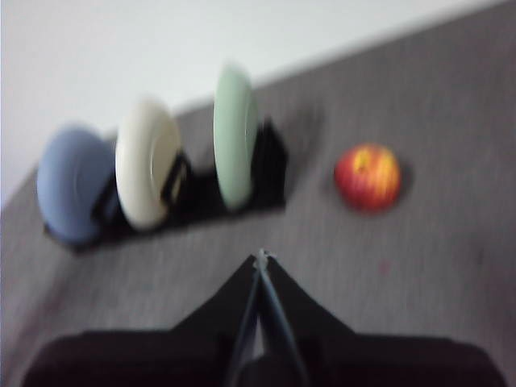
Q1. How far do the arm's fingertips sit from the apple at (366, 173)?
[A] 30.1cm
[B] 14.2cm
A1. A

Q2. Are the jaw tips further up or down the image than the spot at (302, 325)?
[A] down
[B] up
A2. B

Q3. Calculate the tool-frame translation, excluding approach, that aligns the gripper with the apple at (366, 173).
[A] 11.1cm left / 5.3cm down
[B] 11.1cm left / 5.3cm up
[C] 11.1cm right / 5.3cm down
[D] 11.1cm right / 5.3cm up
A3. C

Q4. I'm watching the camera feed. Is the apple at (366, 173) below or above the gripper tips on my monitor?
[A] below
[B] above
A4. B

